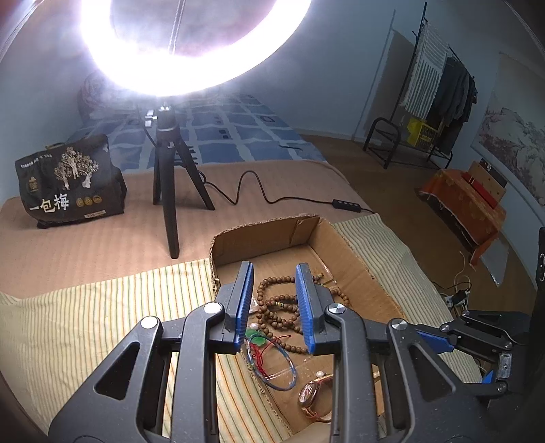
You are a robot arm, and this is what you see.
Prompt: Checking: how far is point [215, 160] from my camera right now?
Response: 510 millimetres.

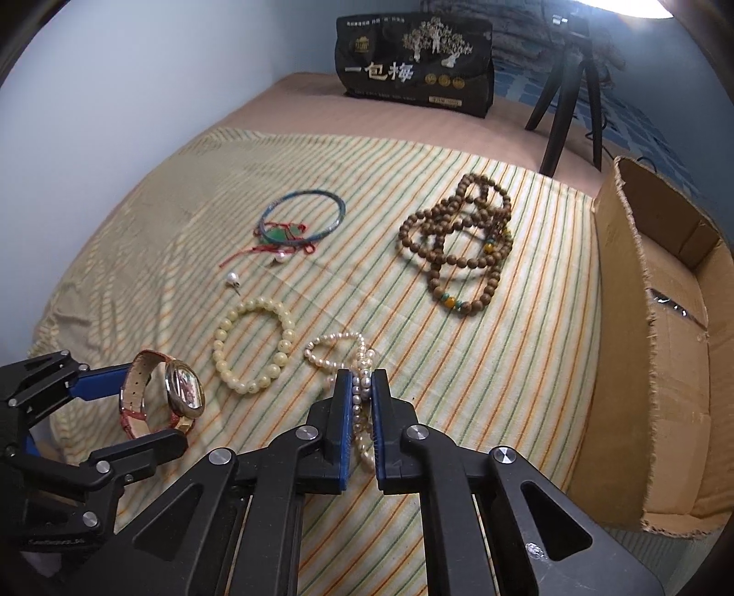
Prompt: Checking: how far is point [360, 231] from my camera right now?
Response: 196 millimetres.

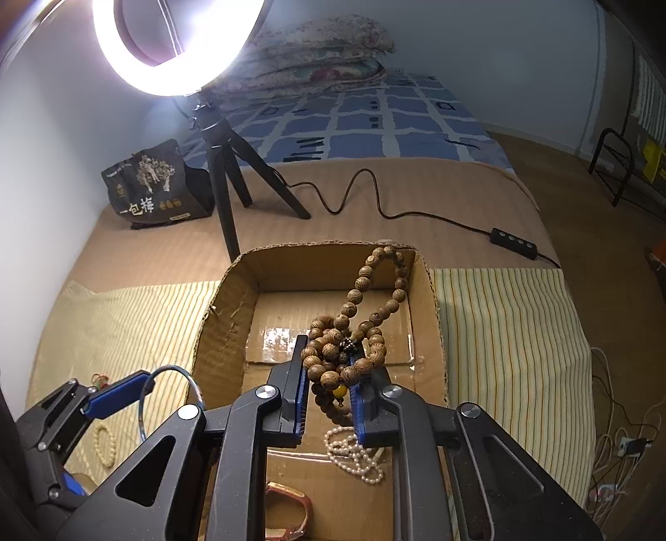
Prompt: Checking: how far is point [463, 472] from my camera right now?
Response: 47 millimetres.

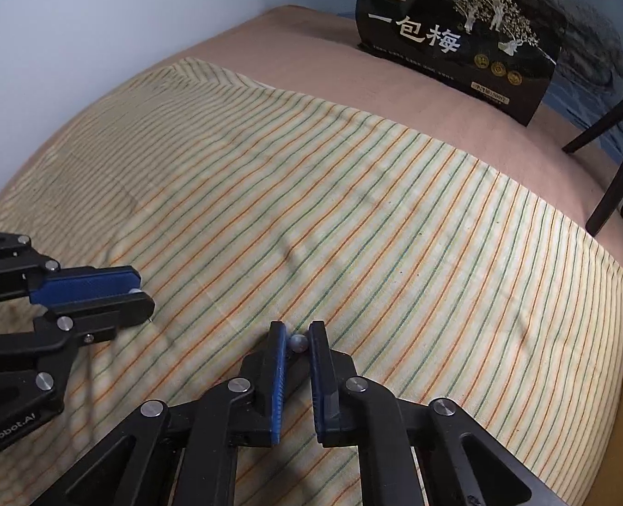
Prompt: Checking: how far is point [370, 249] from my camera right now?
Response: 142 millimetres.

